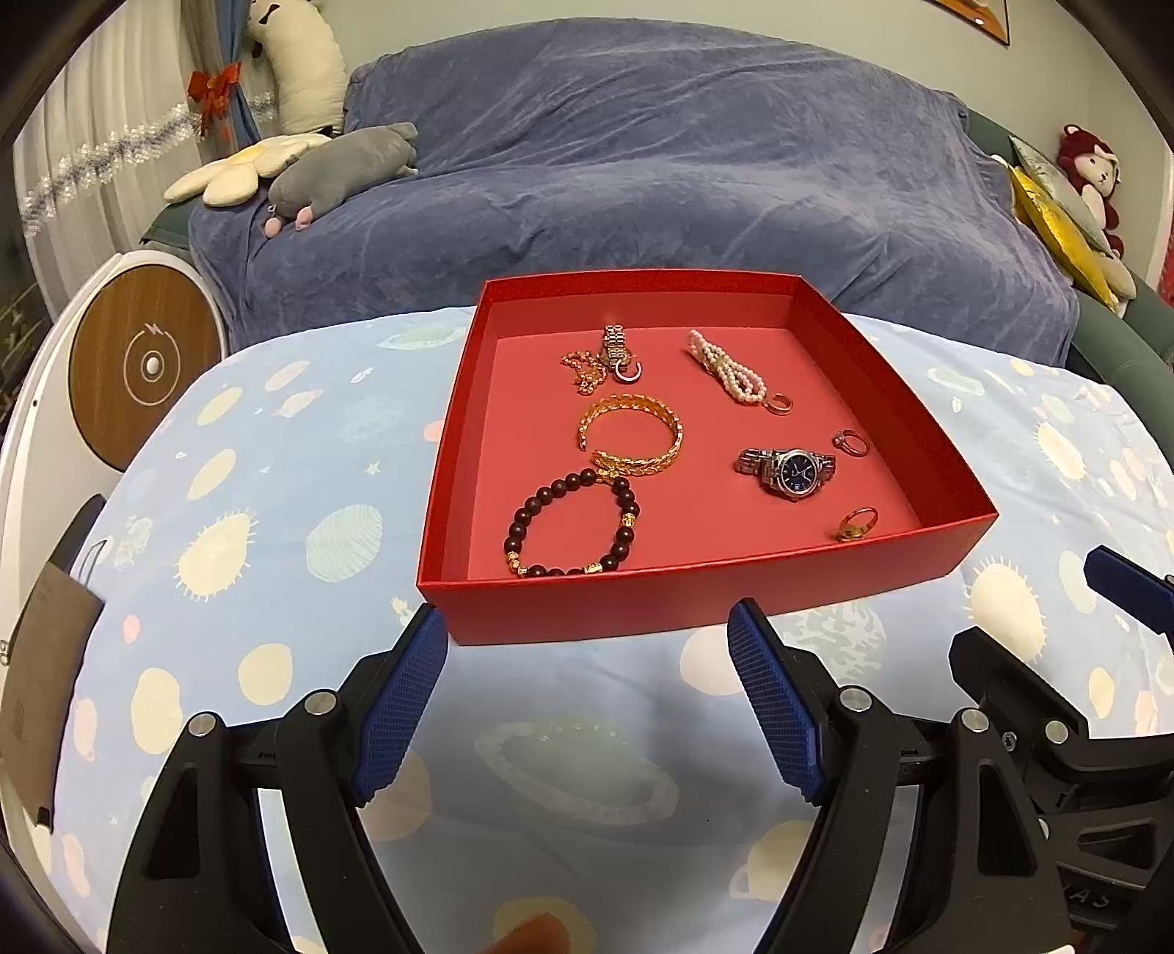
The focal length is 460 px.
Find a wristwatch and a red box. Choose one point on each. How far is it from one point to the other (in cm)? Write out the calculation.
Wristwatch: pixel (797, 472), depth ≈ 20.9 cm
Red box: pixel (715, 541), depth ≈ 20.0 cm
Gap in the image plane ≈ 5.6 cm
Depth gap = 20.9 − 20.0 = 0.9 cm
Distance = √(gap in the image plane² + depth gap²) = √(5.6² + 0.9²) = 5.7 cm
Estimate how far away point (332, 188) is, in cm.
73.6
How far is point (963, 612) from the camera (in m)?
0.163
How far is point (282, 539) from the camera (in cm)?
20.9
